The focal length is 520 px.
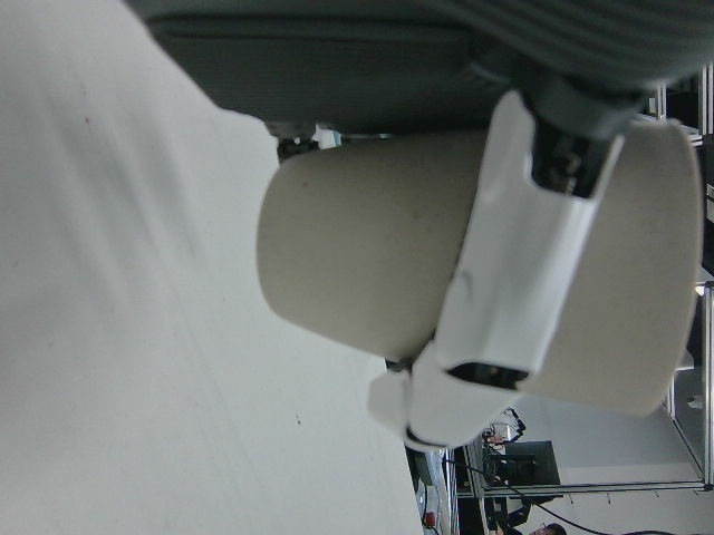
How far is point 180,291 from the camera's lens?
1.006 feet

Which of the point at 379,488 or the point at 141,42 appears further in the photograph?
the point at 379,488

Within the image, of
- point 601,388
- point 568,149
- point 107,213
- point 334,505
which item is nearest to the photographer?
point 568,149

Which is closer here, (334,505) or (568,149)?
(568,149)

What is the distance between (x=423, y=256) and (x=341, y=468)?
1.497ft

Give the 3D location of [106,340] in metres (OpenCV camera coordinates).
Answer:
(-0.120, 0.036, 0.246)

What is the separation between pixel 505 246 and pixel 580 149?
22mm

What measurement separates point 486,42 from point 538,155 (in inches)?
0.90

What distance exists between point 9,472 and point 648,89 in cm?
23.3

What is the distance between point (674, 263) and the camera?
0.114 metres

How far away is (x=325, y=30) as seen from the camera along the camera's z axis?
0.325 ft

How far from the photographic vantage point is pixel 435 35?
0.096 m

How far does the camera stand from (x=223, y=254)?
0.361 metres

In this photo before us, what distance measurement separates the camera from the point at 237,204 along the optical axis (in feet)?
1.281

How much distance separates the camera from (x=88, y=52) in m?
0.261

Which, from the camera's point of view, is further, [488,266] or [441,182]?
[441,182]

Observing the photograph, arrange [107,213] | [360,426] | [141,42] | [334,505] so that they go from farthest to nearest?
[360,426] → [334,505] → [141,42] → [107,213]

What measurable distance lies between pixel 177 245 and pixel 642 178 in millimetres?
261

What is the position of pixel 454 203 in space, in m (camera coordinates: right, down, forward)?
(0.023, -0.015, 0.124)

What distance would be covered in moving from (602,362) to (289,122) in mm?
96

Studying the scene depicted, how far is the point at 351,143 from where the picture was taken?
147 mm

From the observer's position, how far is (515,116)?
97mm

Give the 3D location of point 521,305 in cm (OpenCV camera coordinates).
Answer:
(3.3, 0.8, 10.4)
